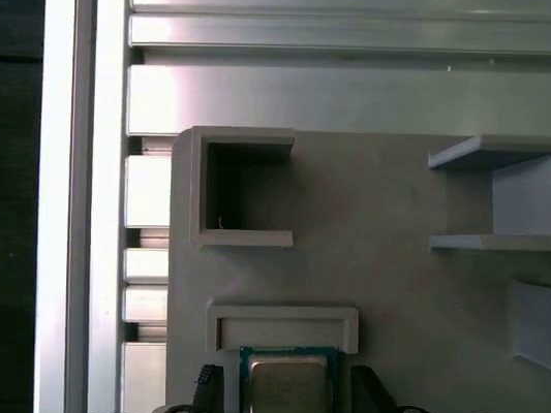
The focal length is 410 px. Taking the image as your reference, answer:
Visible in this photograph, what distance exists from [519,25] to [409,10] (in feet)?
0.165

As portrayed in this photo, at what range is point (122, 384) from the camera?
0.169 m

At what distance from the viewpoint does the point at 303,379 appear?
151mm

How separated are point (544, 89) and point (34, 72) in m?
1.166

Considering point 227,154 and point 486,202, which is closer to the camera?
point 227,154

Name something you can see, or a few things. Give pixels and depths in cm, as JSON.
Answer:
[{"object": "cpu", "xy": [288, 396], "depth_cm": 15.1}, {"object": "table", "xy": [347, 98], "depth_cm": 18.0}, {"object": "grey tray", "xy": [398, 293], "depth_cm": 17.0}]

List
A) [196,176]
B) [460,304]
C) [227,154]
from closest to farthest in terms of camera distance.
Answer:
[196,176] < [227,154] < [460,304]

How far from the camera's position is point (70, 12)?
0.177 meters

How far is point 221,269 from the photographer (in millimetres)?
166

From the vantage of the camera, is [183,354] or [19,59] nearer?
[183,354]

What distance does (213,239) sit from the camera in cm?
12.9

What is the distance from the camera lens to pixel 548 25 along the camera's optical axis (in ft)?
0.616

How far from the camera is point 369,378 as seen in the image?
0.134 m

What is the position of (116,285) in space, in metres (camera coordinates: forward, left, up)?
(0.171, 0.068, -0.034)

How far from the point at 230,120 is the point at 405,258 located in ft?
0.310

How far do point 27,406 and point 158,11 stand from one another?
114.0cm

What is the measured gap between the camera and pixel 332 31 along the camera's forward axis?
0.599ft

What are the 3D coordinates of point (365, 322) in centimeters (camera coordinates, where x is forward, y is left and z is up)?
(16.8, -3.7, -4.8)
